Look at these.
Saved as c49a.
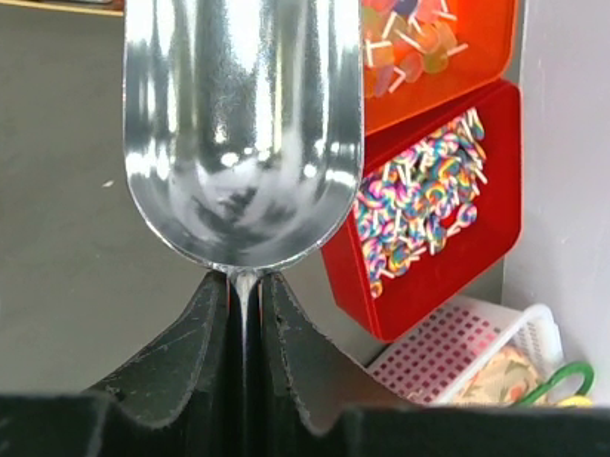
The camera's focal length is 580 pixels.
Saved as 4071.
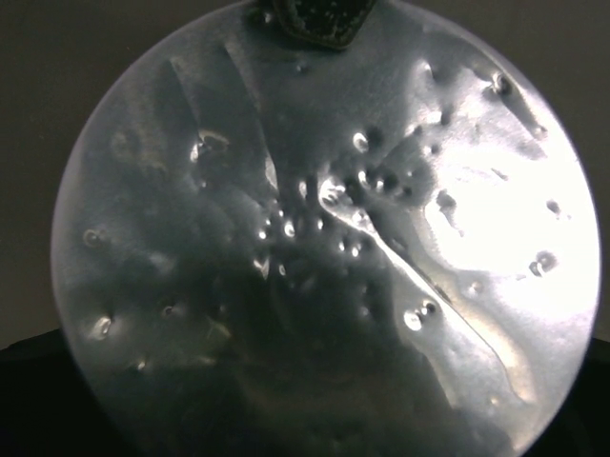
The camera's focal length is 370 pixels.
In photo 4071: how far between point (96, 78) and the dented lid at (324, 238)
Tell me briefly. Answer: Just about 6.6 in.
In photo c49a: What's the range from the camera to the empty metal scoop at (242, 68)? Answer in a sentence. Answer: It's 4.6 in away.
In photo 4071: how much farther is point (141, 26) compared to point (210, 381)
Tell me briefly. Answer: Around 4.8 in, I think.
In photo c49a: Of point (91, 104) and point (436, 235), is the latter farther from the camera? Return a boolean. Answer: True
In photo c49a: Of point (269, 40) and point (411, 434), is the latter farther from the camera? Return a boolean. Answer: False
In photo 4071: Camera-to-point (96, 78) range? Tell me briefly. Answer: Roughly 6.7 in from the viewpoint.
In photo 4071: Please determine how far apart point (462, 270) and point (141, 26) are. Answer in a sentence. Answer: I'd say 7.4 in.
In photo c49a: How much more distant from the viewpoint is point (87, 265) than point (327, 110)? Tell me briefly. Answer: Something like 10.0 in.
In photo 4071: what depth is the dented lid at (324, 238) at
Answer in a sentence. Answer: It's 2.2 in away.
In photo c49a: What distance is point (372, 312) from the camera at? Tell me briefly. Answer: Approximately 19.3 in.
